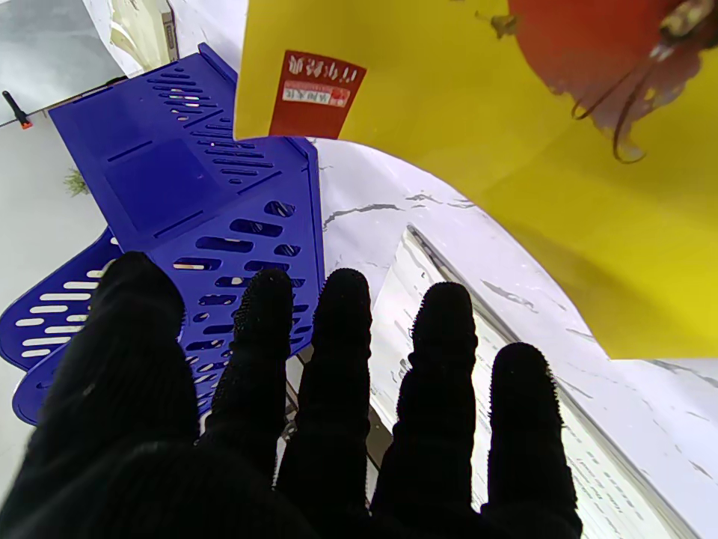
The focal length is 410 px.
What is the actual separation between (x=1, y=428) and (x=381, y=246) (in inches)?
26.90

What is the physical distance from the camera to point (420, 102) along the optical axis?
115 millimetres

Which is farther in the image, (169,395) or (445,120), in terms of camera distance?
(445,120)

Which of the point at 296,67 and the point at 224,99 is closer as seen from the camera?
the point at 296,67

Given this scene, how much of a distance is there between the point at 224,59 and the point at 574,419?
0.32 meters

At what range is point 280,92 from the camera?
0.348ft

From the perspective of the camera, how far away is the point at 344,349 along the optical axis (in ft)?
0.36

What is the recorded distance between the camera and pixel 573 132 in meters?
0.10

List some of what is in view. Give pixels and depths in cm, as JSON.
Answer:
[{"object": "yellow book", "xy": [615, 188], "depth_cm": 10.3}, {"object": "holder", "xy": [204, 218], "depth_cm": 23.2}]

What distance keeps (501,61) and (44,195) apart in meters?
1.03

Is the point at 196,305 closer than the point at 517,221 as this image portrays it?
No

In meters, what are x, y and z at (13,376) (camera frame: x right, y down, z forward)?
(-0.561, 0.172, 0.614)

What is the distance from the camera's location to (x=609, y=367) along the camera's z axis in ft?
0.49

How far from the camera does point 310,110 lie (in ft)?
0.37

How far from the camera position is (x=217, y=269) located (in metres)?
0.27

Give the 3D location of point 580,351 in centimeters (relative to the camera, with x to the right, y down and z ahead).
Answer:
(8.3, 3.1, 15.8)

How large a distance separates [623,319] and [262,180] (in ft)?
0.64

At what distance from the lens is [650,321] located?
0.12 meters
